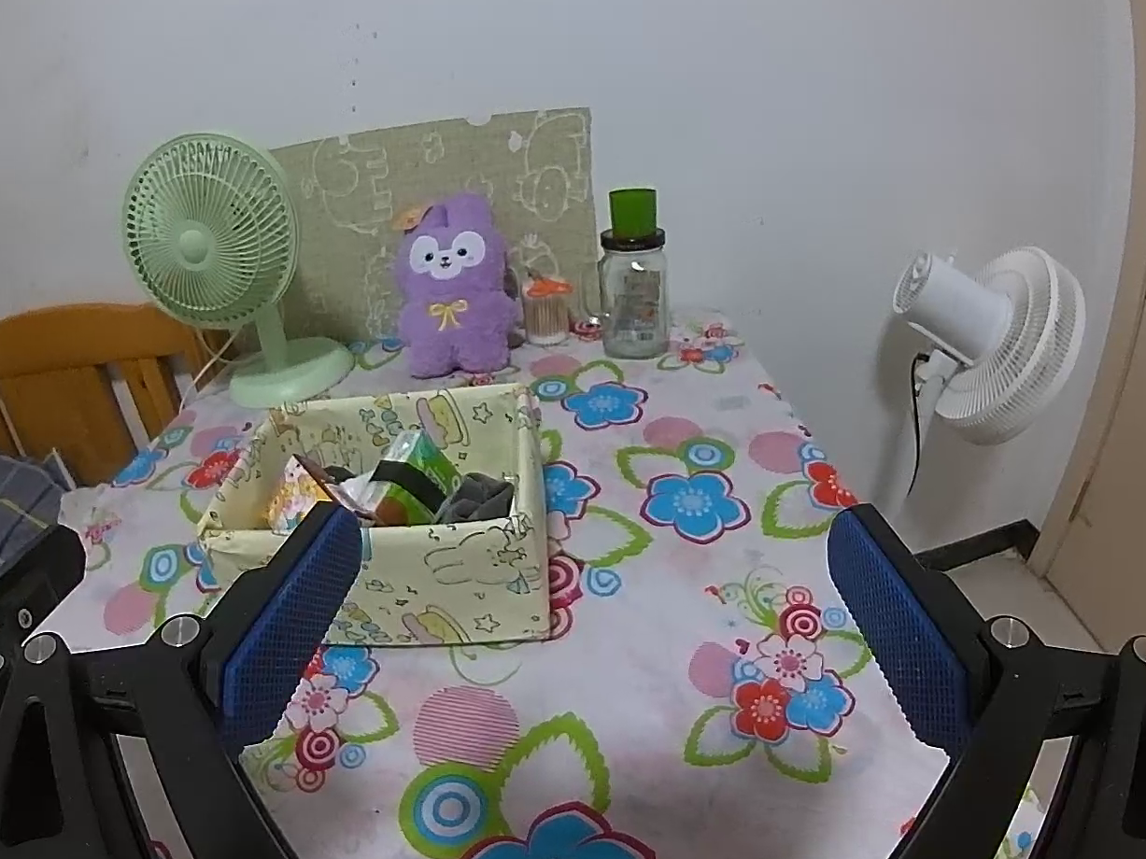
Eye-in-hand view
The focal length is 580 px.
Is it wrong to say that the green desk fan at (211, 221) sits right of the purple plush toy from the camera's point of view?
=> yes
Would a coin placed midway between the purple plush toy and the white floor fan at (1005, 327) be on the left of the white floor fan at (1005, 327) in the photo?
=> yes
Starting above the white floor fan at (1005, 327), does the gripper need to move left in the image to reach the green desk fan at (211, 221)?
=> yes
